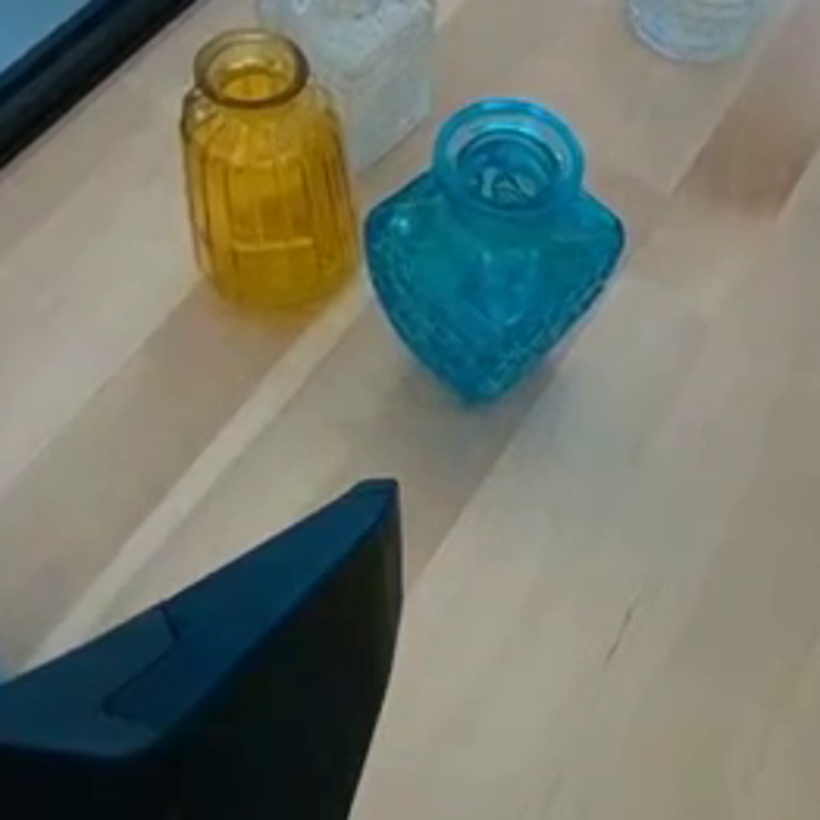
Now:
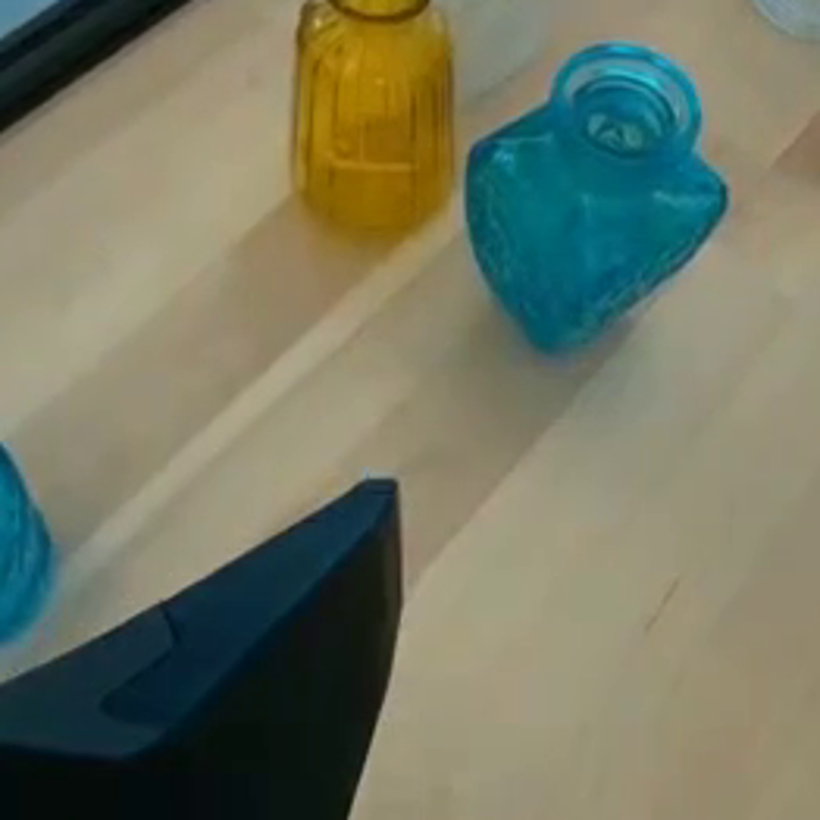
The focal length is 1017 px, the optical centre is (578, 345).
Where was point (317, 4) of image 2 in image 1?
[196, 96]
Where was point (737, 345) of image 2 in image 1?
[660, 371]
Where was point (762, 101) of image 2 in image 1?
[656, 129]
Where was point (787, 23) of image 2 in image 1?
[671, 50]
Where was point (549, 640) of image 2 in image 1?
[510, 689]
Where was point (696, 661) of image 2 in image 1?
[658, 689]
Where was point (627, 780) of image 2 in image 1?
[605, 819]
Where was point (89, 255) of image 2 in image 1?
[1, 369]
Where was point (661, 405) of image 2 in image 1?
[594, 440]
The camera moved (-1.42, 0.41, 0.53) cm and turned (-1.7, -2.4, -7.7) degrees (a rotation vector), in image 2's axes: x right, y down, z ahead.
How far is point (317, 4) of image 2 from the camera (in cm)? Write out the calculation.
Same point in image 1: (196, 96)
Lens distortion: small
Corrected for the turn = (196, 96) rotated by (1.7, 2.4, 7.7) degrees = (279, 22)
Shift in x = 279 - 317 = -38 px
Pixels from centre = 279 - 578 = -299 px
Depth = (focal length * move right - pixels from centre * move ahead) / shift = (1017 * (-1.42) - (-299) * 0.53) / (-38) = (-1444.14 - (-158.47)) / (-38) = -1285.67 / (-38) = 33.8 cm
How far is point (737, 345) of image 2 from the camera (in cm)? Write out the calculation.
Same point in image 1: (660, 371)
Lens distortion: small
Corrected for the turn = (660, 371) rotated by (1.7, 2.4, 7.7) degrees = (701, 355)
Shift in x = 701 - 737 = -36 px
Pixels from centre = 701 - 578 = 123 px
Depth = (focal length * move right - pixels from centre * move ahead) / shift = (1017 * (-1.42) - 123 * 0.53) / (-36) = (-1444.14 - 65.19) / (-36) = -1509.33 / (-36) = 41.9 cm
